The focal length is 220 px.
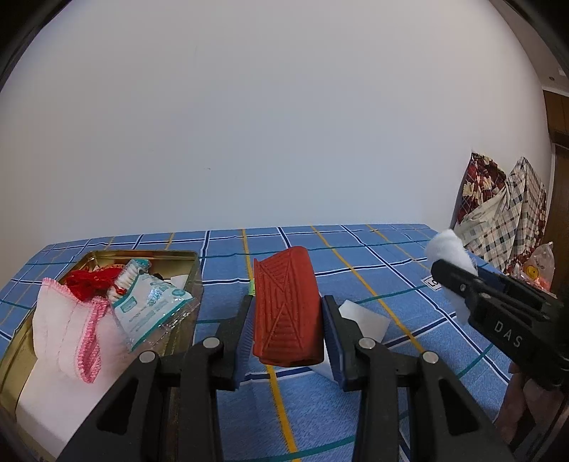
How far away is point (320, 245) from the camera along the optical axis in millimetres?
423

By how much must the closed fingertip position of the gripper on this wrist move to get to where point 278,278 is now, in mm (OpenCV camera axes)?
(-3, -14, -8)

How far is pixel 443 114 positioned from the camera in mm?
470

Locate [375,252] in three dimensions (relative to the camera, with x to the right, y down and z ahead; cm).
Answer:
(18.0, 2.1, 41.4)

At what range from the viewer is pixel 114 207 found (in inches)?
14.39

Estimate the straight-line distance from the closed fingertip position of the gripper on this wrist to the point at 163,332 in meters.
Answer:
0.102

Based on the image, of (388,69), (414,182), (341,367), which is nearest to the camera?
(341,367)

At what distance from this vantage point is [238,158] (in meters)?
0.422

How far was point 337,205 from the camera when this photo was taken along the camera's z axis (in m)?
0.505

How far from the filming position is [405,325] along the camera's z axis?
228 millimetres

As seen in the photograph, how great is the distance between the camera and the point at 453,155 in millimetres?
546

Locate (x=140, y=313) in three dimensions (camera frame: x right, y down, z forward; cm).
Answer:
(-12.1, 6.0, 14.7)

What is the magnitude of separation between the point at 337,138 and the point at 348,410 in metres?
0.485

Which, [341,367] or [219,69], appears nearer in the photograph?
[341,367]

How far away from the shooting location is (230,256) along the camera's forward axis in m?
0.369

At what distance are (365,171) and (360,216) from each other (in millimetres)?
113

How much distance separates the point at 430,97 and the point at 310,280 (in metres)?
0.690

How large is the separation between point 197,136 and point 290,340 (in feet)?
1.347

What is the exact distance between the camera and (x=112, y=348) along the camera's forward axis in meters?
0.121

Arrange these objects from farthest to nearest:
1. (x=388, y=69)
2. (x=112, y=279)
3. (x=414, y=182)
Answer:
(x=414, y=182)
(x=388, y=69)
(x=112, y=279)

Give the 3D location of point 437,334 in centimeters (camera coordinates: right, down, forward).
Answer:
(19.0, 11.6, 20.6)

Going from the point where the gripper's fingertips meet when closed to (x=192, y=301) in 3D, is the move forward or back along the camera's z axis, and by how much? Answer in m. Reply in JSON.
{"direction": "forward", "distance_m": 0.037}

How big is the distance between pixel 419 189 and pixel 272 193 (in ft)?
1.416

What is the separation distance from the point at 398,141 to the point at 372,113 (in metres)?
0.101

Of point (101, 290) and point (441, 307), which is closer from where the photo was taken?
point (101, 290)

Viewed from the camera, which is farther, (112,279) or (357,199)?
(357,199)

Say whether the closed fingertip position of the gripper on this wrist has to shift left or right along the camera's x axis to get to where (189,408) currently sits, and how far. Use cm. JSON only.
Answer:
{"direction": "left", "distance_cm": 2.7}
